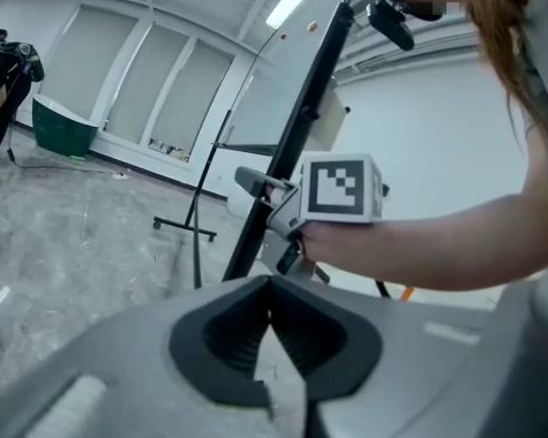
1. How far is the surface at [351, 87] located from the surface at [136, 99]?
I'd say 127.0 inches.
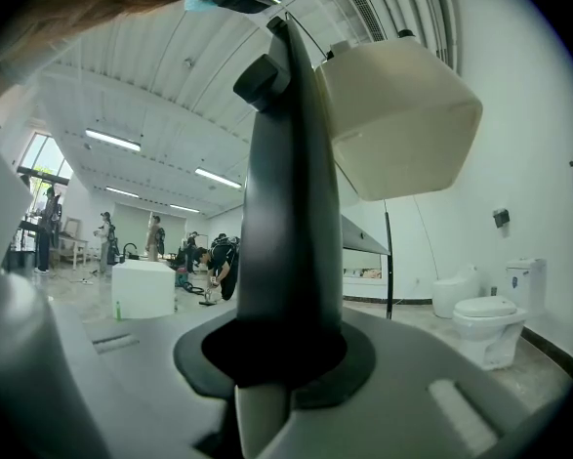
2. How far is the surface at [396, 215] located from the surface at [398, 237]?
I'd say 15.2 inches.
